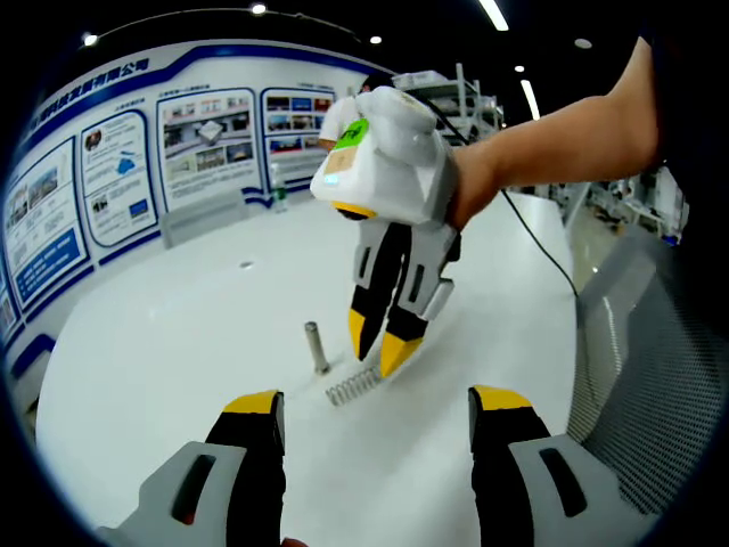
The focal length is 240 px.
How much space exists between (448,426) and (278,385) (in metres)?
0.161

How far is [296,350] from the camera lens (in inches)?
9.98

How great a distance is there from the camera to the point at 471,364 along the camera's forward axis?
21.9 centimetres

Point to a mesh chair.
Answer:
[650,376]

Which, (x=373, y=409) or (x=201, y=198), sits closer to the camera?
(x=373, y=409)

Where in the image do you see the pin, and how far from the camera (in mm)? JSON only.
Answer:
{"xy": [316, 348], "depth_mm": 206}

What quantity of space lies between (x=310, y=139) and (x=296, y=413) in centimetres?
262.7

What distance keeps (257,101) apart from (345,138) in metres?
2.375

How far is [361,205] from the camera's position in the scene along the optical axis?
123 millimetres

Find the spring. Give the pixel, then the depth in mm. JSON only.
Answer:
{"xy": [354, 386], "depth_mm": 205}

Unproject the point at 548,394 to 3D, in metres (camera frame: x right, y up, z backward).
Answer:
(0.170, -0.110, -0.165)

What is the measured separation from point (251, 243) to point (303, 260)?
261mm

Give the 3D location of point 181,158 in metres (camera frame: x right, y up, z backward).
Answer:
(-1.527, 0.971, -1.317)

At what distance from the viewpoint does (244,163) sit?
1.779 m

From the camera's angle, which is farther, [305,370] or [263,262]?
[263,262]

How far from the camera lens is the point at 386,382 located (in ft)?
0.692

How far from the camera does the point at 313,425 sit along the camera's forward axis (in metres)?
0.171

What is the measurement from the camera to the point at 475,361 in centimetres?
22.1

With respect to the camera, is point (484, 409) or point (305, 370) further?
point (305, 370)

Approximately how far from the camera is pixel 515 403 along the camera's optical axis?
7.7 cm
